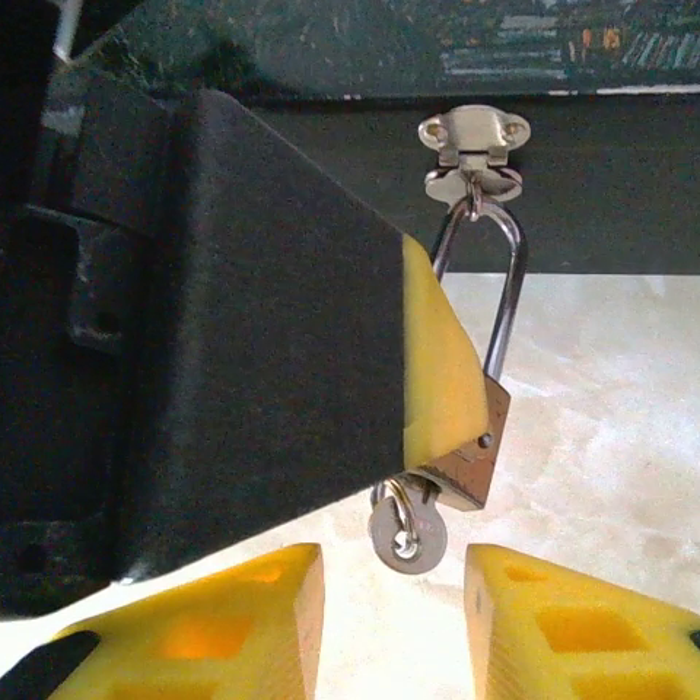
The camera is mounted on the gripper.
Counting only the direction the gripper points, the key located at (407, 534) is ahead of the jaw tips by 0.01 m.
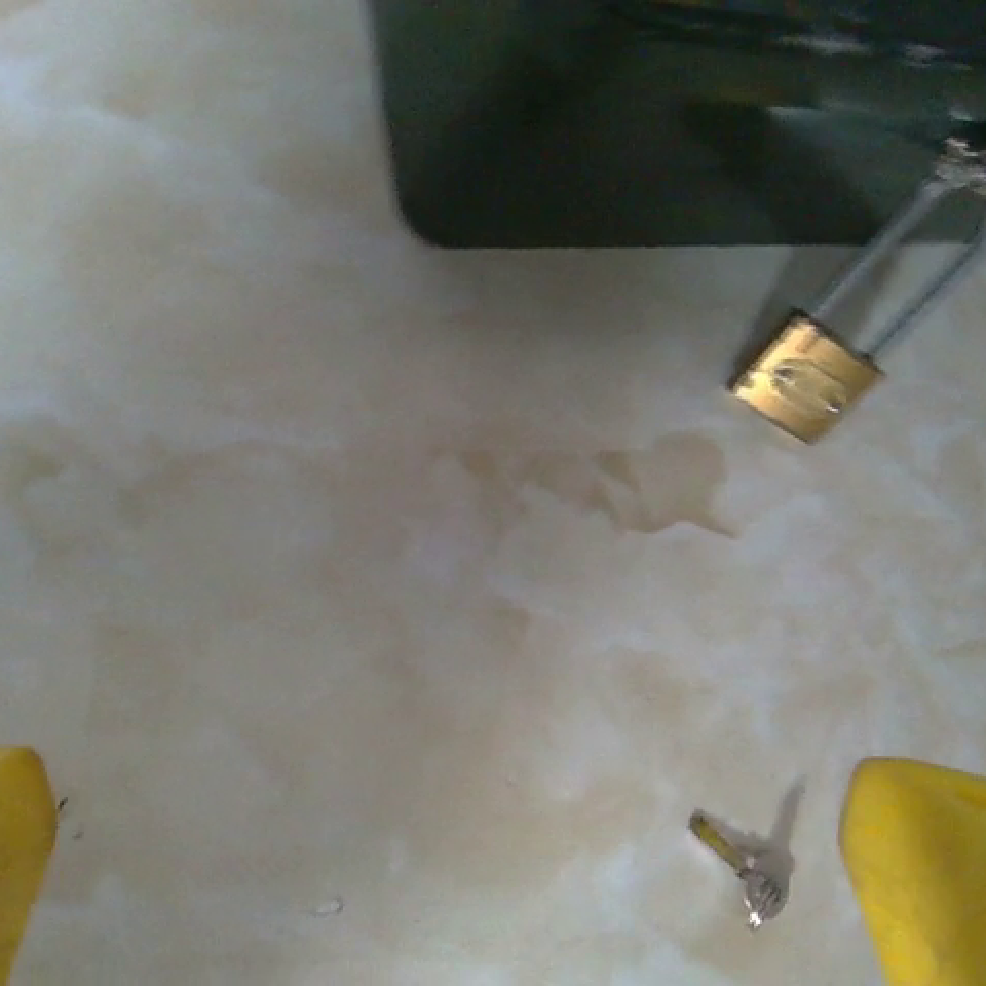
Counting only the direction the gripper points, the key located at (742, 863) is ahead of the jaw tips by 0.07 m.
